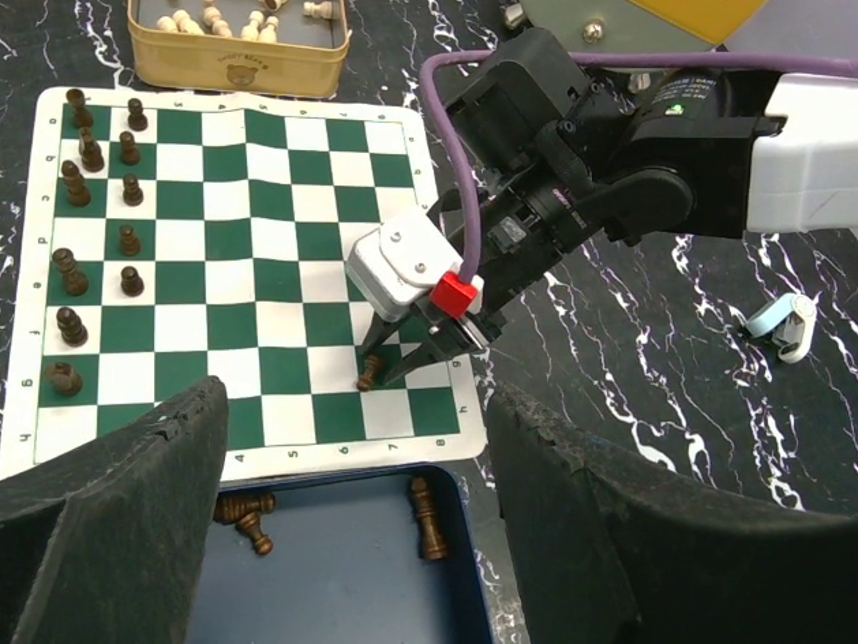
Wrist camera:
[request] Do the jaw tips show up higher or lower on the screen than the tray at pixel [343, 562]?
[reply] higher
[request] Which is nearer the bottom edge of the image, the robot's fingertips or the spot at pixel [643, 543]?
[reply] the spot at pixel [643, 543]
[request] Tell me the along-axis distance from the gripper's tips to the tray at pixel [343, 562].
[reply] 4.7 centimeters
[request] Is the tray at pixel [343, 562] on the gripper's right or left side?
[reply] left
